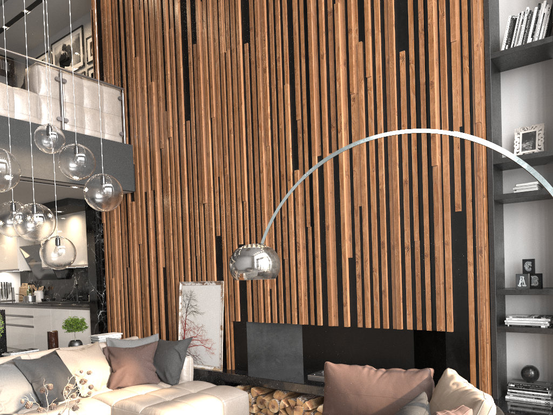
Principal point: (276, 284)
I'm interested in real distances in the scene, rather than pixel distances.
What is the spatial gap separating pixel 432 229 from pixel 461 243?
0.26m

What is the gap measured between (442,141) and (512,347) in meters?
1.81

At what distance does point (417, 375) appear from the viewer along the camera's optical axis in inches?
119

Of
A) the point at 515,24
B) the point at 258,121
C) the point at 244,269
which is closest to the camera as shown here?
the point at 244,269

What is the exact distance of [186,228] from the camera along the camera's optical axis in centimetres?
560

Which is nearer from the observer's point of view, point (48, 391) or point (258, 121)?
point (48, 391)

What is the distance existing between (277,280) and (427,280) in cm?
157

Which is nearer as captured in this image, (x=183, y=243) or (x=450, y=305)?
(x=450, y=305)

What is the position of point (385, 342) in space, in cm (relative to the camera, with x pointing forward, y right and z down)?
(464, 107, 57)

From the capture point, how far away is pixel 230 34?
5.09 meters

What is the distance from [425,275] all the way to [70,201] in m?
4.95

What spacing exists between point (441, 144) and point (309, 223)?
1.37 m

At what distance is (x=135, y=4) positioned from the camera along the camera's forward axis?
602 cm

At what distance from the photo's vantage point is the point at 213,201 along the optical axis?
535cm

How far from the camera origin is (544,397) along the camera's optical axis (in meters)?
3.63

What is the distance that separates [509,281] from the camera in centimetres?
397

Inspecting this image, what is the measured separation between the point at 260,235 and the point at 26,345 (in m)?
5.28

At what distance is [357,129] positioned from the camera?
422 centimetres

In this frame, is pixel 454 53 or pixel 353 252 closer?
pixel 454 53

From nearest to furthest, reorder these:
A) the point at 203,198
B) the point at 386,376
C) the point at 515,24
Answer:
1. the point at 386,376
2. the point at 515,24
3. the point at 203,198

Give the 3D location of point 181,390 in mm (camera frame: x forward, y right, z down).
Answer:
(4675, -937, 1052)

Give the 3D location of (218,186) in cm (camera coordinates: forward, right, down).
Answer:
(529, -65, -109)

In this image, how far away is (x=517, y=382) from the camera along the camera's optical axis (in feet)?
12.3
